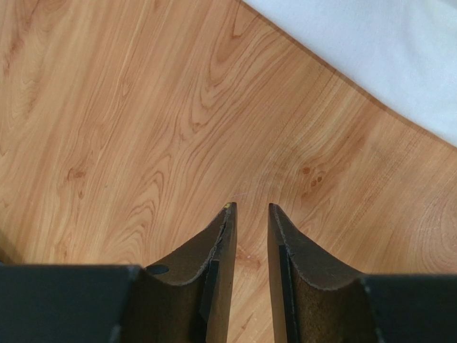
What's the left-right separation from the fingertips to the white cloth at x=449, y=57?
right 11.1 cm

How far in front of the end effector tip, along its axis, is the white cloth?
8.2 cm

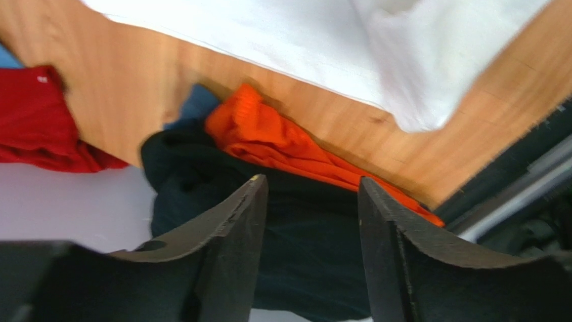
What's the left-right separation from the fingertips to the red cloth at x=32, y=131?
left 30.3 cm

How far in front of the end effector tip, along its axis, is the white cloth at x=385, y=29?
10.0 cm

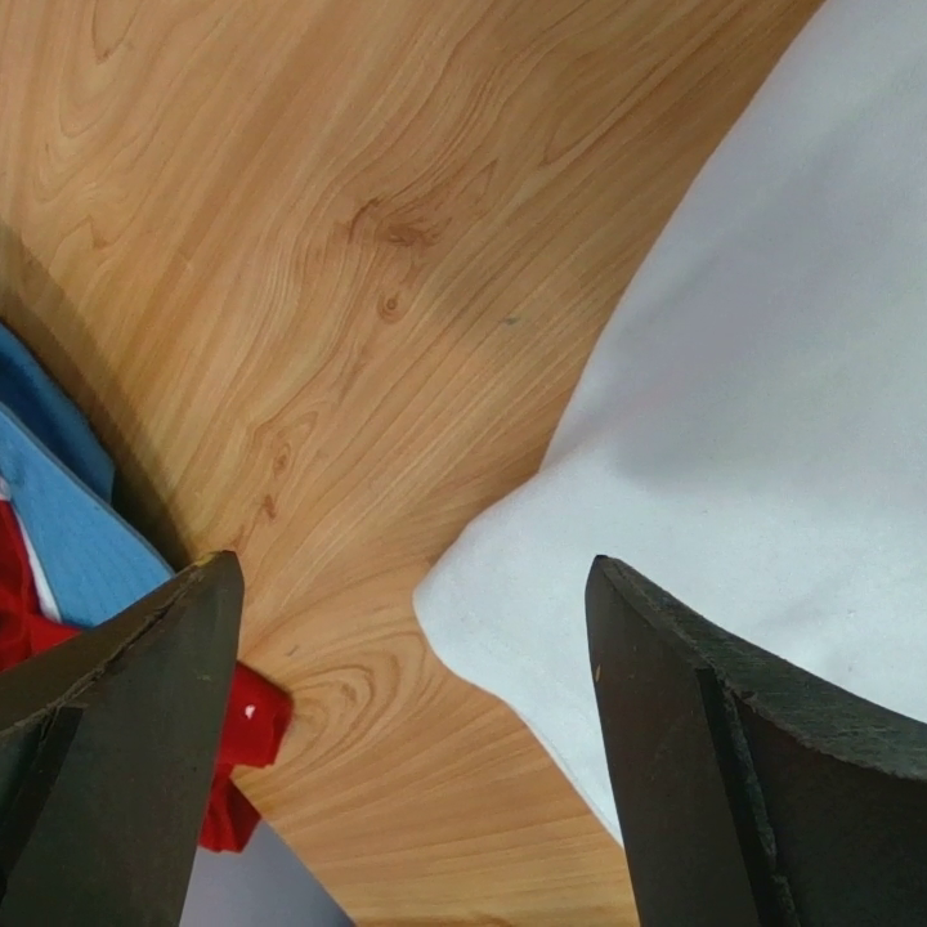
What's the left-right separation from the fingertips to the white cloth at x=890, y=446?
right 8.9 cm

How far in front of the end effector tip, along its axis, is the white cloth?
2.3 cm

